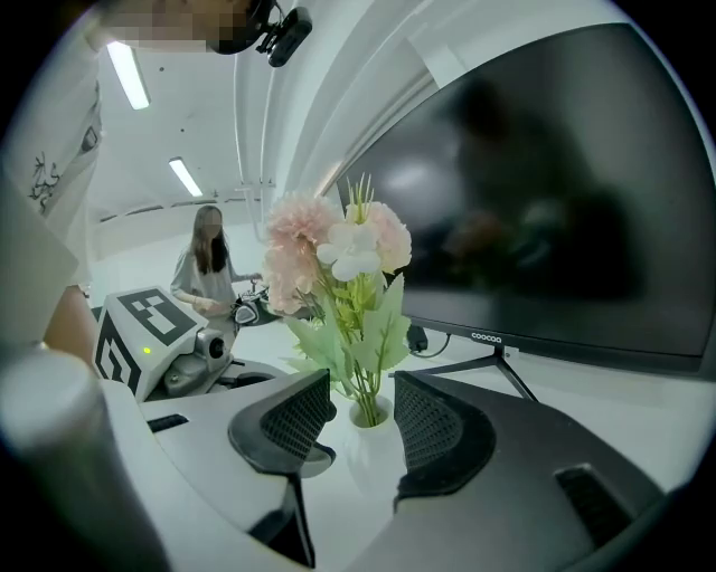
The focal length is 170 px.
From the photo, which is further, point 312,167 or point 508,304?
point 312,167

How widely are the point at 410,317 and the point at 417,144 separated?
300mm

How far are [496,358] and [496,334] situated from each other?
4.10 inches

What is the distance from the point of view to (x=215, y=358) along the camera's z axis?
0.369 feet

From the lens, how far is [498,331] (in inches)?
7.34

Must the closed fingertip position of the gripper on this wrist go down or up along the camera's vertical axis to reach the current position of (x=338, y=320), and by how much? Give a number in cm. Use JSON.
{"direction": "up", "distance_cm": 3.3}

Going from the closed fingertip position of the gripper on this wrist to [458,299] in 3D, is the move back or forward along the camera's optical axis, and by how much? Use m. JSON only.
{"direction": "forward", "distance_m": 0.122}

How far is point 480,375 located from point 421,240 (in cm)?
25.5

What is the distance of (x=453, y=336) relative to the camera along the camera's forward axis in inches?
15.33

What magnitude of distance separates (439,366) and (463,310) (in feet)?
0.437

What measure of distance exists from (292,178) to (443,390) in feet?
6.252

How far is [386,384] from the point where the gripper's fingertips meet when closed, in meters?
0.239

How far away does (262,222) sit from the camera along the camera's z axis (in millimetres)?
2622

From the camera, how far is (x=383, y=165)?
26.1 centimetres

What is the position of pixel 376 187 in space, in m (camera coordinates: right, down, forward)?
(0.032, -0.187, 0.292)

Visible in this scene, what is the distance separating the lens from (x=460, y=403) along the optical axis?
0.167ft

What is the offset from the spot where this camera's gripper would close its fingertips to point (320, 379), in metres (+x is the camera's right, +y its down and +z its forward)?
(-0.015, -0.001, -0.021)

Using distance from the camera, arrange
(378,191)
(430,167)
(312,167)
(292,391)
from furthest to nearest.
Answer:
(312,167)
(378,191)
(430,167)
(292,391)

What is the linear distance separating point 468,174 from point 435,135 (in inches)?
2.91

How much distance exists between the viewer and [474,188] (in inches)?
6.37

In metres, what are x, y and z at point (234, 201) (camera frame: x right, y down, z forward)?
(-2.775, -1.876, 3.022)

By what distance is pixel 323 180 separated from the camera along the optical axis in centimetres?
133.1

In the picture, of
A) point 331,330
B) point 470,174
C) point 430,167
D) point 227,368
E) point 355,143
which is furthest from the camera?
point 355,143

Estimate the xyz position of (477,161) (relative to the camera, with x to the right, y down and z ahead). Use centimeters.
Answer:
(13.7, -14.5, 14.6)

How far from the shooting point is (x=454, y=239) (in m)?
0.207

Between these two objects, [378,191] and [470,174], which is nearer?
[470,174]
